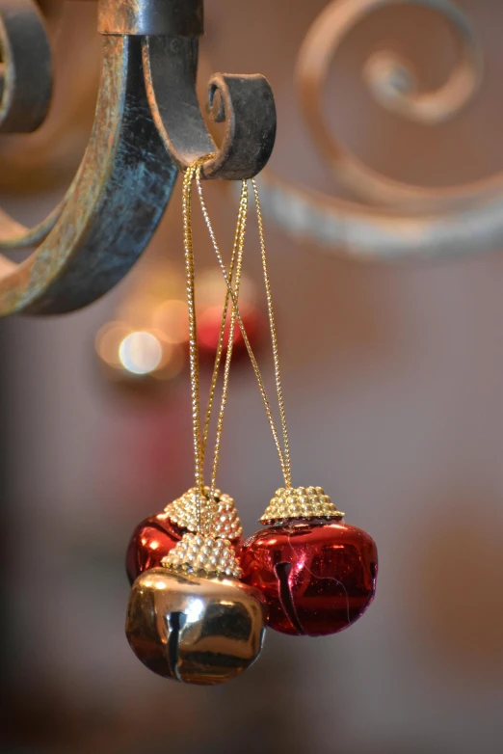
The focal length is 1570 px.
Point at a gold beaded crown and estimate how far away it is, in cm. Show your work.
Location: (300, 505)
Opposite edges: (266, 508), (341, 511)
Apparent size = sqrt((341 - 266)^2 + (511 - 508)^2) = 75 px
Physical size: about 2.0 cm
Distance from the camera = focal length * physical size / apparent size = 1570 * 2.0 / 75 = 41.9 cm
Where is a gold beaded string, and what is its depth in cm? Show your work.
Location: (221, 337)
Opposite edges: (203, 531), (209, 155)
Apparent size = sqrt((209 - 203)^2 + (531 - 155)^2) = 376 px
Physical size: about 9.4 cm
Distance from the camera = focal length * physical size / apparent size = 1570 * 9.4 / 376 = 39.2 cm
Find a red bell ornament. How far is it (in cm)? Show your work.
Location: (310, 564)
Opposite edges: (281, 489), (335, 632)
Apparent size = sqrt((335 - 281)^2 + (632 - 489)^2) = 153 px
Physical size: about 3.9 cm
Distance from the camera = focal length * physical size / apparent size = 1570 * 3.9 / 153 = 40.0 cm
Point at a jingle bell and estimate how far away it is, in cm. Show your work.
Location: (196, 615)
Opposite edges: (192, 534), (199, 685)
Apparent size = sqrt((199 - 192)^2 + (685 - 534)^2) = 151 px
Physical size: about 3.7 cm
Distance from the camera = focal length * physical size / apparent size = 1570 * 3.7 / 151 = 38.5 cm
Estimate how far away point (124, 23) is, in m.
0.369
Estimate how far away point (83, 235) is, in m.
0.388
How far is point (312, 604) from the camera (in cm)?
40.0
